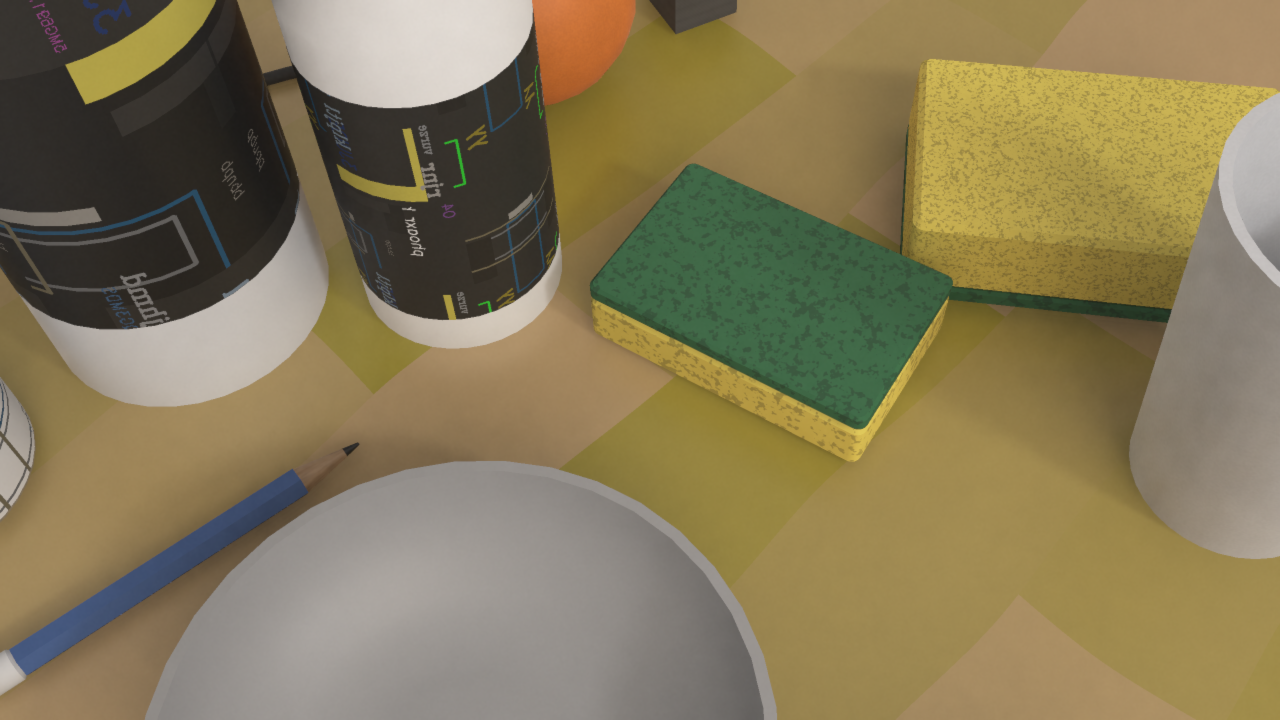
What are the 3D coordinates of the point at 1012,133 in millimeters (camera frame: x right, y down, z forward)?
(116, -71, 403)

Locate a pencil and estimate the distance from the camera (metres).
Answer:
(162, 569), 0.353 metres

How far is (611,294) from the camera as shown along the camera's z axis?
15.09 inches

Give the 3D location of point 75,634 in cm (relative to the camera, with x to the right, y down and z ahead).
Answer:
(-15.1, 7.3, 34.5)

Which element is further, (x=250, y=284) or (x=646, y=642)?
(x=250, y=284)

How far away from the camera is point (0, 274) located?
16.75 inches

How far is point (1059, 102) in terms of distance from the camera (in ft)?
1.346

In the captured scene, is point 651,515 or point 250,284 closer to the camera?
point 651,515

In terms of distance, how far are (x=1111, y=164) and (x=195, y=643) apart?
0.293 m

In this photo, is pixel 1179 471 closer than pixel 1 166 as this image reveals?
No

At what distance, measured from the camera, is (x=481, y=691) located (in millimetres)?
336

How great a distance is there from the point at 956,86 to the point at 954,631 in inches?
6.91

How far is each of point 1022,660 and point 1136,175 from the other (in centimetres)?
15.2

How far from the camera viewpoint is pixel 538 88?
1.155ft

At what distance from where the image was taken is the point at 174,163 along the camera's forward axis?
0.324m

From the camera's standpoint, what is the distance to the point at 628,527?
0.332 metres

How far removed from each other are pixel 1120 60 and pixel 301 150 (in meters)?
0.296

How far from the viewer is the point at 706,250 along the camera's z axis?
39.2cm
